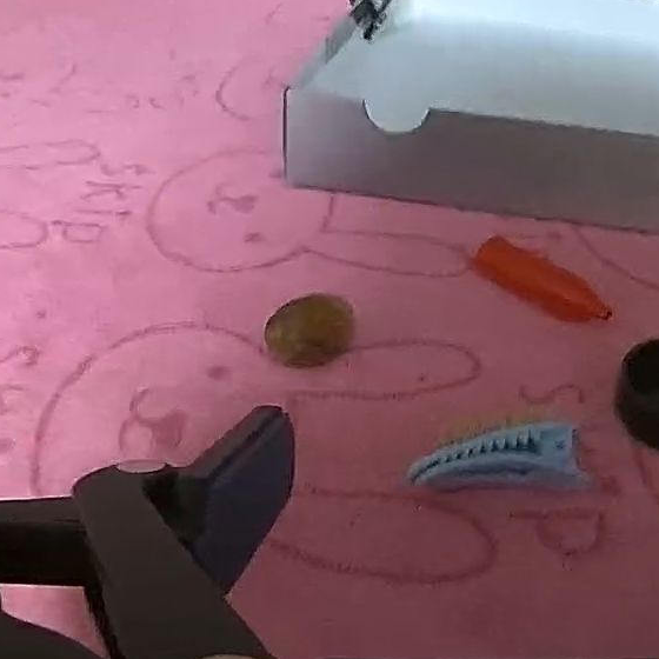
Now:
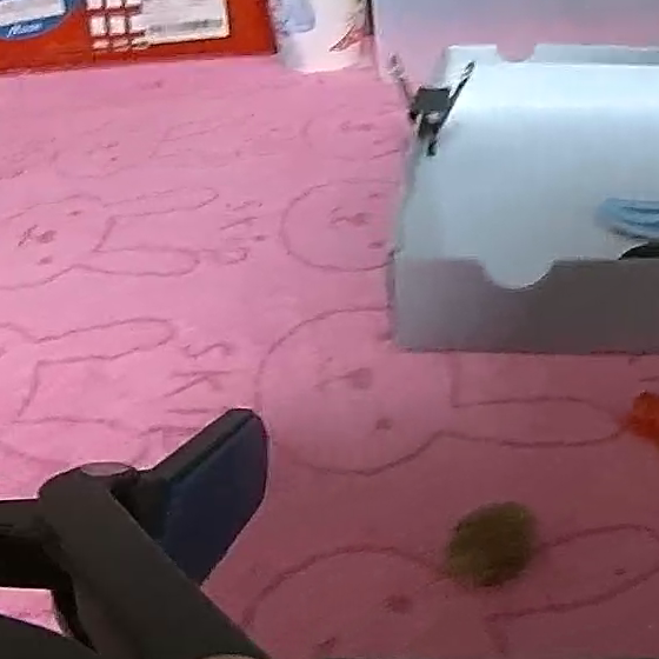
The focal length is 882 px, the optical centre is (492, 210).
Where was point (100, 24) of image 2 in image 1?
out of view
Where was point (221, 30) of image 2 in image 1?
out of view
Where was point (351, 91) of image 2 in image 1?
out of view
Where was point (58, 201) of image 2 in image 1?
[31, 53]
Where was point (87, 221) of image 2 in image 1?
[52, 69]
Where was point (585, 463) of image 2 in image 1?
[426, 289]
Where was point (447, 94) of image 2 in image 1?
out of view
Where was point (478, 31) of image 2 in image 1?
out of view
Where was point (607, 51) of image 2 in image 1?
out of view
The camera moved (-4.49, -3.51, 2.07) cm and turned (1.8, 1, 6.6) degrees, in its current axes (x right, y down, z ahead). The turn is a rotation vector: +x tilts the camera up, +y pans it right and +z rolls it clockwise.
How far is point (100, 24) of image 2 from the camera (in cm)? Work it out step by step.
Match in image 1: out of view, so can't triangulate
Depth ≈ 56.5 cm
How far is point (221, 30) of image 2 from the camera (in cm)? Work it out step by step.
Match in image 1: out of view, so can't triangulate
Depth ≈ 57.4 cm
